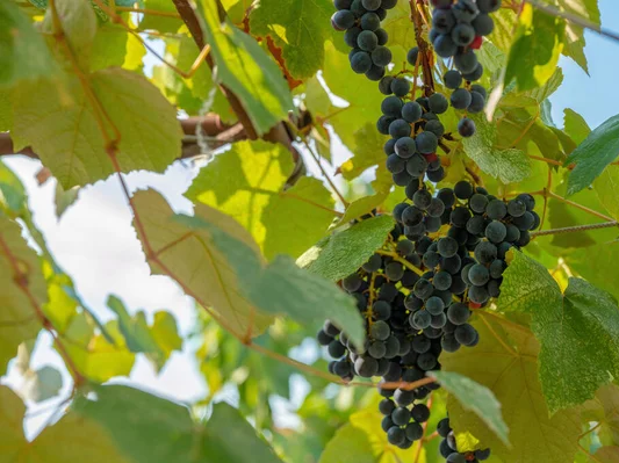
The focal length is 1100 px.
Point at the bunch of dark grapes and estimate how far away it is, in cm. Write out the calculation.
Location: (411, 132)
Edge pixels: (401, 78), (419, 179)
Apparent span = sqrt((419 - 401)**2 + (179 - 78)**2) = 103 px
True span ~ 7.5 cm
Distance = focal length * true span / apparent span = 1100 * 7.5 / 103 = 80.1 cm
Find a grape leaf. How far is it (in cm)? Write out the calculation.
Location: (288, 287)
Edge pixels: (181, 219), (362, 331)
Apparent span = sqrt((362 - 181)**2 + (331 - 219)**2) = 213 px
True span ~ 12.0 cm
Distance = focal length * true span / apparent span = 1100 * 12.0 / 213 = 62.0 cm
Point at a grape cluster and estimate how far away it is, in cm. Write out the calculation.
Location: (426, 291)
Edge pixels: (382, 426), (484, 189)
Apparent span = sqrt((484 - 382)**2 + (426 - 189)**2) = 258 px
True span ~ 19.6 cm
Distance = focal length * true span / apparent span = 1100 * 19.6 / 258 = 83.6 cm
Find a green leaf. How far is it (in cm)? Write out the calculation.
Location: (83, 132)
Edge pixels: (13, 124), (180, 128)
Apparent span = sqrt((180 - 13)**2 + (128 - 124)**2) = 167 px
True span ~ 12.2 cm
Distance = focal length * true span / apparent span = 1100 * 12.2 / 167 = 80.4 cm
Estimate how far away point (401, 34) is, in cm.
88.3
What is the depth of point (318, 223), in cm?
99.2
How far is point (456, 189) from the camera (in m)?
0.83
